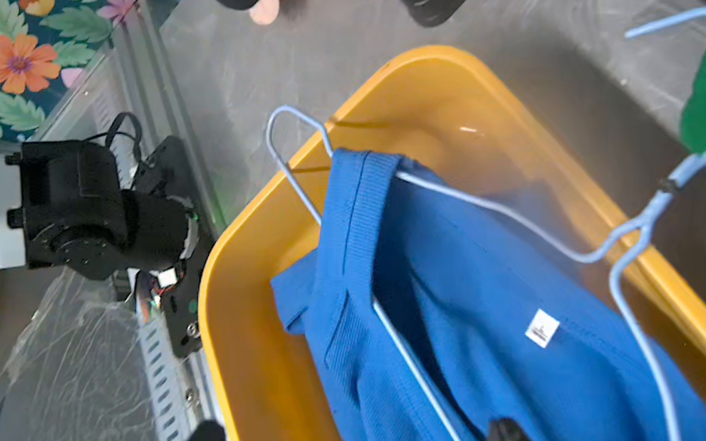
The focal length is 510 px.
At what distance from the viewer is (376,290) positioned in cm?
30.2

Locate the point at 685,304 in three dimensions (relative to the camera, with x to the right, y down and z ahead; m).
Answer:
(0.129, 0.029, 0.205)

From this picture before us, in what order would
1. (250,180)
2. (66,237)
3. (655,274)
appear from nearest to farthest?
(655,274)
(66,237)
(250,180)

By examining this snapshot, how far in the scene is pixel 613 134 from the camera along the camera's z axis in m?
0.293

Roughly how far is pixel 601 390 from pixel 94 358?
0.474 m

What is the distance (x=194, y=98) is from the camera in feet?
1.721

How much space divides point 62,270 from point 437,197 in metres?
0.504

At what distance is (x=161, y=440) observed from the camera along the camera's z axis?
455 millimetres

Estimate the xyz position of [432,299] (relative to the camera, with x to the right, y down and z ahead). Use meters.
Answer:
(0.046, 0.041, 0.302)

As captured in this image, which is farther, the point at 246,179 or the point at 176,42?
the point at 176,42

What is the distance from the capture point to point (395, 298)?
0.304m

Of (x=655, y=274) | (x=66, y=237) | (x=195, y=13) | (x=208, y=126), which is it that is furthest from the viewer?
(x=195, y=13)

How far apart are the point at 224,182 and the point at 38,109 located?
1.337 ft

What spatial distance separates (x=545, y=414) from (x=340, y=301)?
118mm

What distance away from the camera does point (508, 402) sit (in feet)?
0.903

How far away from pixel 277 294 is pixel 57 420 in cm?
34.1

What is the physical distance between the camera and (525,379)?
0.915 ft

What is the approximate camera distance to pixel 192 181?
19.40 inches

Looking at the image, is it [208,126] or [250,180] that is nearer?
[250,180]

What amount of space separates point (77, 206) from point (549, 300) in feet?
1.030

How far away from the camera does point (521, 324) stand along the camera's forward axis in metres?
0.280

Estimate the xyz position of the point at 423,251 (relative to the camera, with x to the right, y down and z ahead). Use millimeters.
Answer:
(41, 15, 301)

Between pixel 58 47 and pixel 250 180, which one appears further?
pixel 58 47
